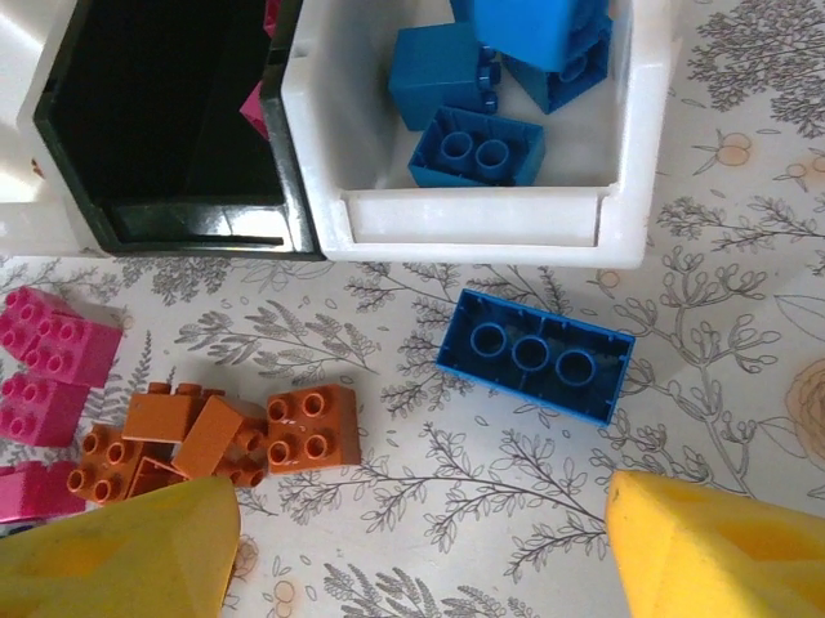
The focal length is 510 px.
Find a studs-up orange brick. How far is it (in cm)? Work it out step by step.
Location: (313, 421)
Edges: (269, 434), (356, 423)
Apparent size = sqrt((356 - 269)**2 + (434 - 423)**2) = 88 px
True size ~ 3.4 cm
Depth = focal length * true size / apparent size = 510 * 3.4 / 88 = 19.7 cm
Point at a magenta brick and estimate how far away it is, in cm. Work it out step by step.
Location: (41, 408)
Edges: (33, 444), (47, 378)
Apparent size = sqrt((47 - 33)**2 + (444 - 378)**2) = 67 px
True size ~ 3.1 cm
Depth = focal length * true size / apparent size = 510 * 3.1 / 67 = 23.6 cm
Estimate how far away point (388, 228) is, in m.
0.19
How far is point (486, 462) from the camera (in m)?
0.19
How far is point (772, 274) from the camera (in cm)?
18.3
